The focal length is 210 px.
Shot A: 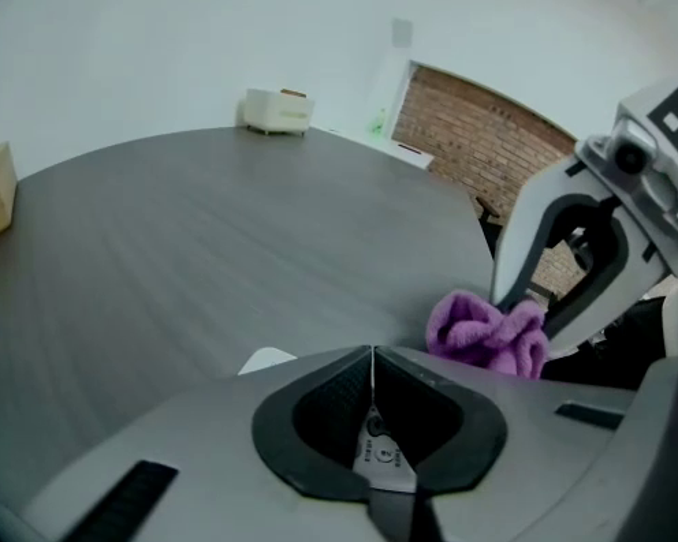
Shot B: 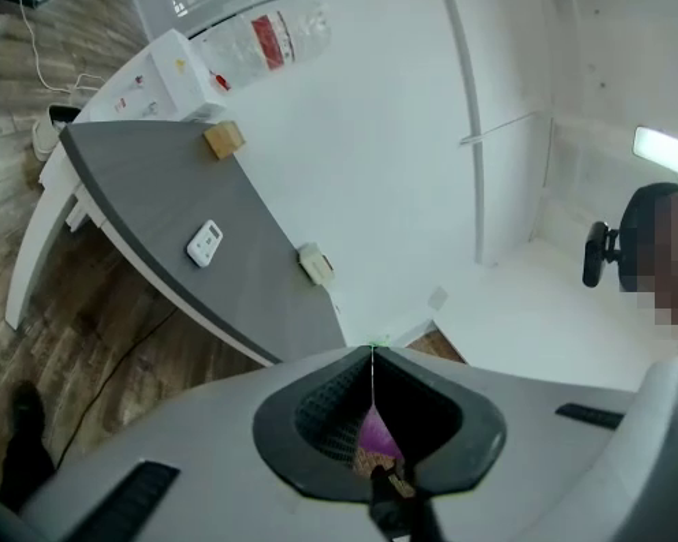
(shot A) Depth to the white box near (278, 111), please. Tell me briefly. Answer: It's roughly 48.8 centimetres from the lens.
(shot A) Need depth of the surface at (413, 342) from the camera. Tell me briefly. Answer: Approximately 14.7 centimetres.
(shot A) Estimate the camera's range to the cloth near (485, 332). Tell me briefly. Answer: Looks like 8.3 centimetres.
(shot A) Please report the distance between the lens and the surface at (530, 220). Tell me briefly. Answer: Somewhere near 8.2 centimetres.
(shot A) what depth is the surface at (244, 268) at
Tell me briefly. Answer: About 16.5 centimetres from the camera.
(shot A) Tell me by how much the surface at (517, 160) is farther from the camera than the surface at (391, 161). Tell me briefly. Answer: The surface at (517, 160) is farther by 43.5 centimetres.
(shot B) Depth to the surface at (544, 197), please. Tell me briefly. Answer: Roughly 144.8 centimetres.
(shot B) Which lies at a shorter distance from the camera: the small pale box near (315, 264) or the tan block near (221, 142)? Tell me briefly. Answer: The tan block is nearer the lens.
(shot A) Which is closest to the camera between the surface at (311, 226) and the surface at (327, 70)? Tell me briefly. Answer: Going with the surface at (311, 226).
